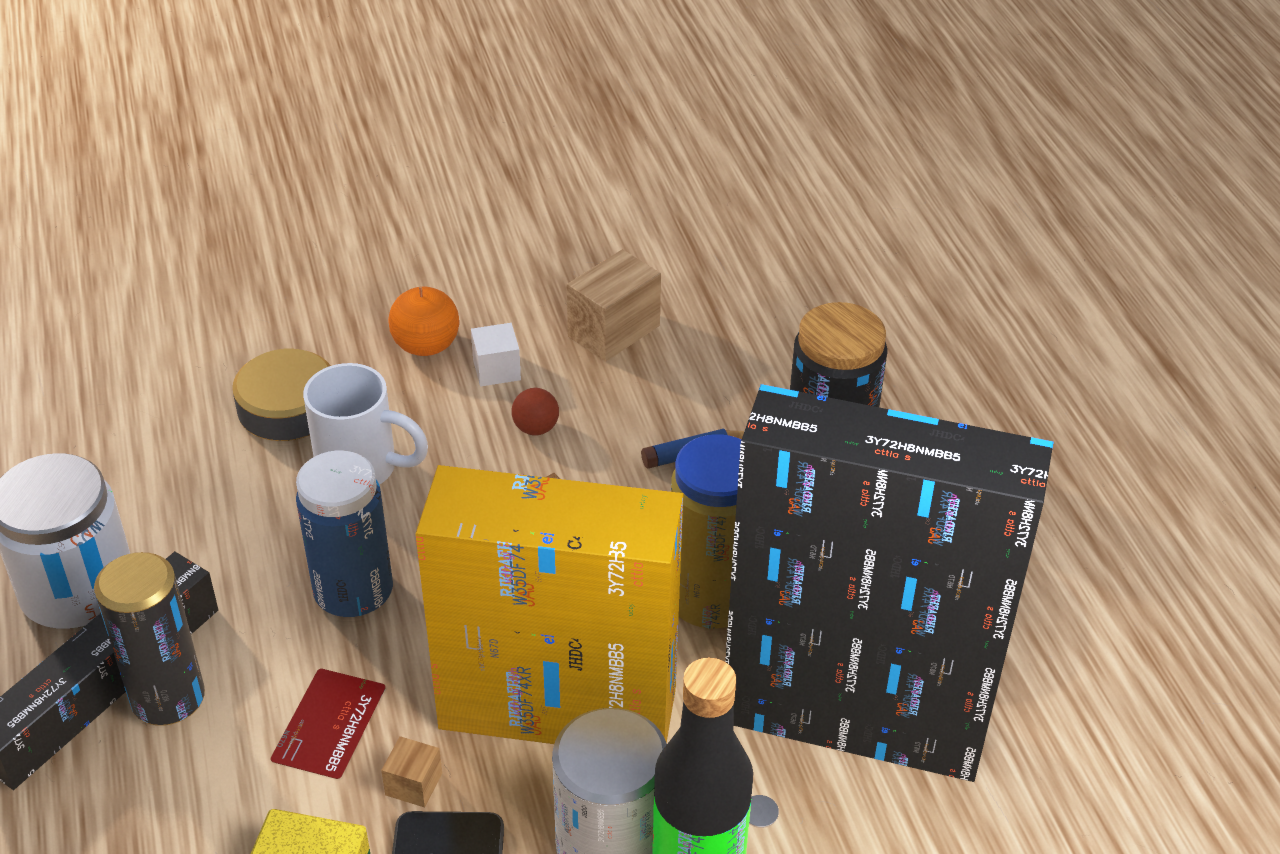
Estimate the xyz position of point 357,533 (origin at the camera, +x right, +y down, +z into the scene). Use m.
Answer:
(-0.203, 0.077, 1.263)

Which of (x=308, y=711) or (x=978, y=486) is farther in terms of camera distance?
(x=308, y=711)

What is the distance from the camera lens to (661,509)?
1.127m

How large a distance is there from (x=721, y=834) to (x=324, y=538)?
0.379 metres

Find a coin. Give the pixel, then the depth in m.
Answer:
(763, 811), 1.207 m

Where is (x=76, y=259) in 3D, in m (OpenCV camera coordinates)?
(-0.525, -0.156, 1.634)

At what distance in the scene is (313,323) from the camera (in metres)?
1.572

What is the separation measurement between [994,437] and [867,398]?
13.45 inches

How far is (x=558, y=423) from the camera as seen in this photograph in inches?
58.39

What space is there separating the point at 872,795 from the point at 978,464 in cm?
29.2

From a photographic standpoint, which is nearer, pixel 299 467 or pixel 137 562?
pixel 137 562

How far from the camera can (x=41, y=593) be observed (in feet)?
4.213

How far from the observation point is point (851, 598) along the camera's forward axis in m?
1.132

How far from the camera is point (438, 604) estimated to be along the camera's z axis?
1.157 m

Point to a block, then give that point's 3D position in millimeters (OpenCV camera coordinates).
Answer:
(613, 304), at (-23, -105, 1501)

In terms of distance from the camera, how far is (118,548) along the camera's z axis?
130.3 cm

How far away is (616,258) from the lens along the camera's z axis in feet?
5.067

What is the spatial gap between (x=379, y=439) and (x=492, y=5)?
744mm

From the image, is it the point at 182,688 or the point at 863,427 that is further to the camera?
the point at 182,688
